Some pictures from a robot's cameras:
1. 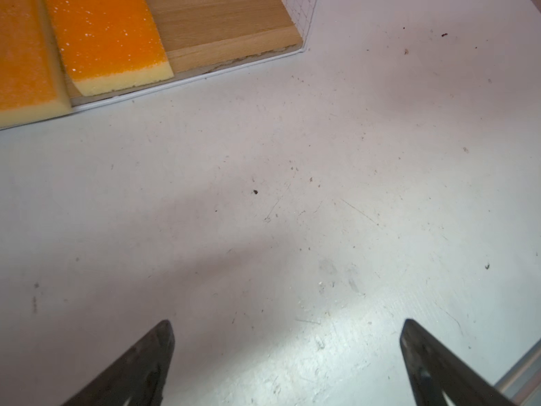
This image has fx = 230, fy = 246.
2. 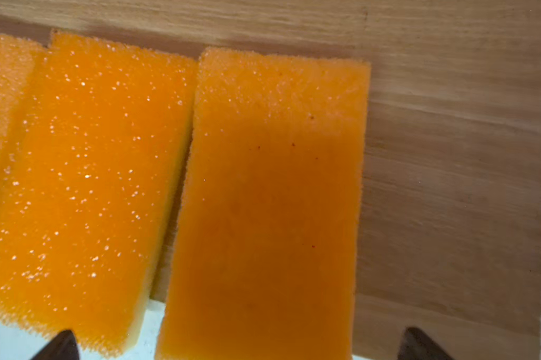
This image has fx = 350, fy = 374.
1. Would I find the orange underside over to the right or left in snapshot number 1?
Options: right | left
left
